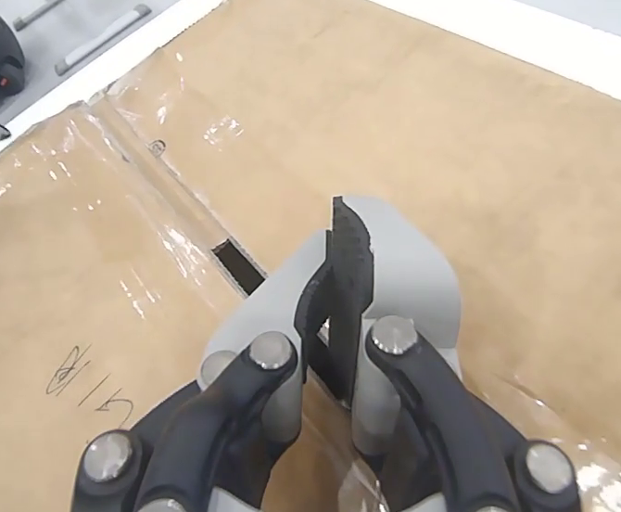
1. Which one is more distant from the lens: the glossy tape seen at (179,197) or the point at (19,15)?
point at (19,15)
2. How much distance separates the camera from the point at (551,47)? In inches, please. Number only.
14.2
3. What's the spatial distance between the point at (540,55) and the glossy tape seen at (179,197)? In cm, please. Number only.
34.3
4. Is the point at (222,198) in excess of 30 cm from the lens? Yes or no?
No.
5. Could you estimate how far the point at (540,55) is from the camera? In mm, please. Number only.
360
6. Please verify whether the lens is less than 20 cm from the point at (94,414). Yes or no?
Yes.
